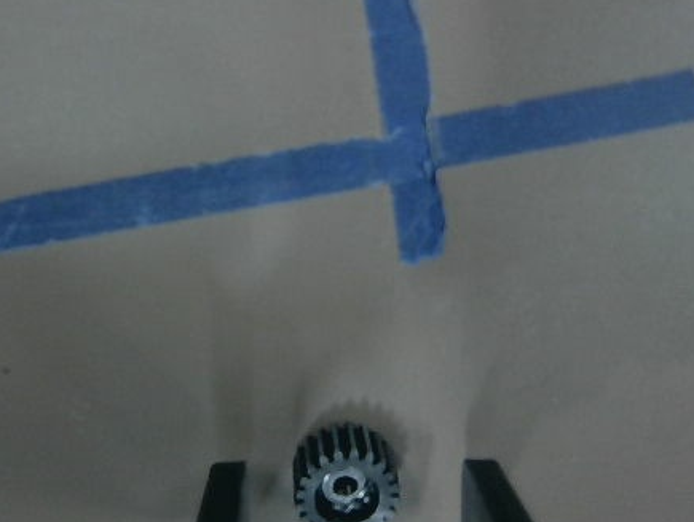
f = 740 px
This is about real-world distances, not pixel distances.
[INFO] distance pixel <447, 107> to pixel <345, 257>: 3.5 cm.
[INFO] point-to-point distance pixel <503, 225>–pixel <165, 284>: 6.8 cm.
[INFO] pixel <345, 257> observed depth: 14.7 cm.
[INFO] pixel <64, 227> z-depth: 13.9 cm.
